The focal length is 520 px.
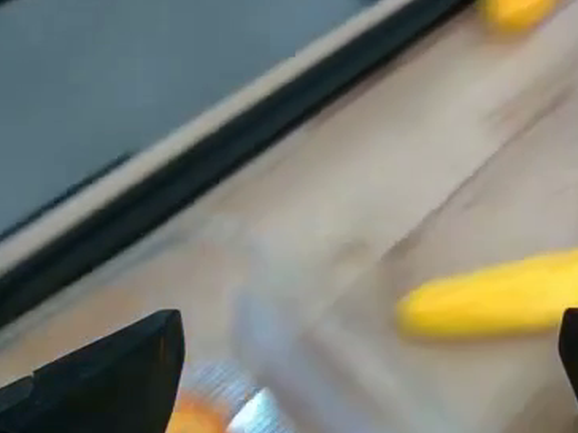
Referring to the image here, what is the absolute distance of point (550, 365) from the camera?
25.7 centimetres

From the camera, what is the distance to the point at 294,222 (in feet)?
0.958

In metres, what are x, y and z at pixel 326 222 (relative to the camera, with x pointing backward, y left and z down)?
(-0.293, -0.022, 0.004)

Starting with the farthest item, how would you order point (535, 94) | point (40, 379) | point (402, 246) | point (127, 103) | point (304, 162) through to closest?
point (127, 103), point (535, 94), point (304, 162), point (402, 246), point (40, 379)

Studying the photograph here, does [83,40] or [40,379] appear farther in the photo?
[83,40]

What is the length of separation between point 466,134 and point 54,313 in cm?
26.2

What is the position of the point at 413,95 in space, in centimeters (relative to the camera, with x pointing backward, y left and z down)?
(-34.4, -8.4, -8.0)

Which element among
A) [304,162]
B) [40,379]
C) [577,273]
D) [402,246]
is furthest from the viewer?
[304,162]

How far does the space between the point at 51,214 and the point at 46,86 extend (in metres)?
1.185

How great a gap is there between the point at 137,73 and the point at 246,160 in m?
1.155

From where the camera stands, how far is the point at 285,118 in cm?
31.6

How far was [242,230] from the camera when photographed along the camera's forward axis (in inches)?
11.34

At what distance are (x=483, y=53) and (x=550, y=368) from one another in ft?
0.747

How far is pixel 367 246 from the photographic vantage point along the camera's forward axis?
0.942 ft

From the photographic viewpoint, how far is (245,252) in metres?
0.282

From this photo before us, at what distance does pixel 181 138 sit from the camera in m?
0.305

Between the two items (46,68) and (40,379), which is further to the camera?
(46,68)

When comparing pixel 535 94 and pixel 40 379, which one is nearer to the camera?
pixel 40 379

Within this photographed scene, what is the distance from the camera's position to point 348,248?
0.939 ft

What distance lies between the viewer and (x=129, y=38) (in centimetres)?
141.3

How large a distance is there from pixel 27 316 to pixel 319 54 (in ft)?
0.755

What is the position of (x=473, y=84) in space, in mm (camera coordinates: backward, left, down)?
(-353, -129, -91)

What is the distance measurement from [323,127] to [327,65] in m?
0.041
